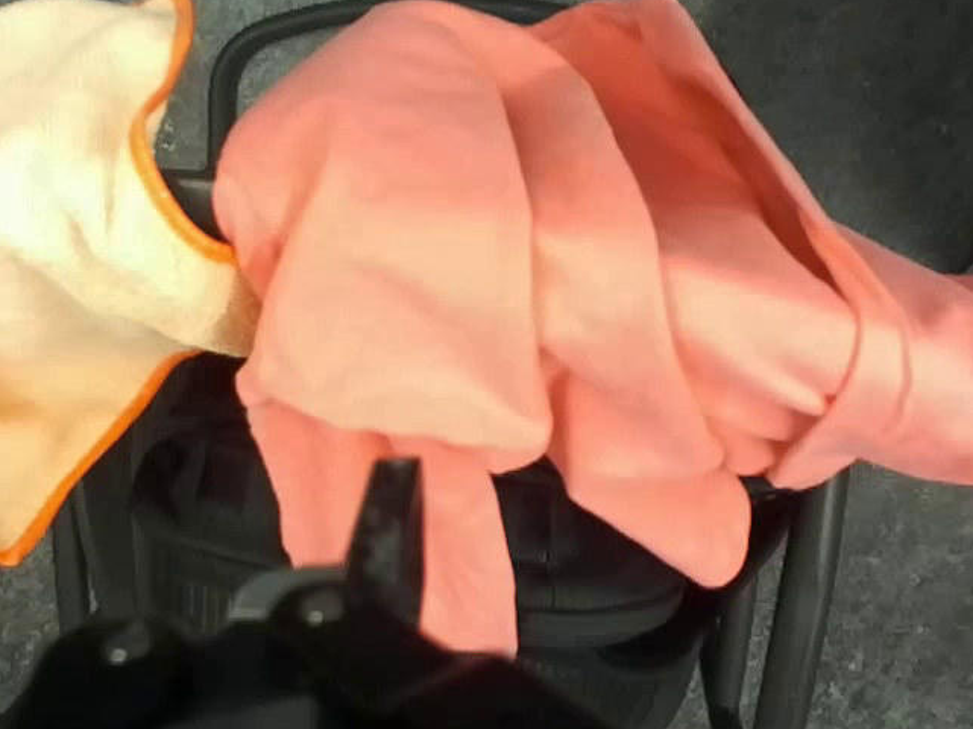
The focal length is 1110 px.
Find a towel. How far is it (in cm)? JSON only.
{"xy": [560, 277], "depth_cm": 30.3}
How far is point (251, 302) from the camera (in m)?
0.328
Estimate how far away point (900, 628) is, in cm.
144.2
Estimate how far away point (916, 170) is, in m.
1.221
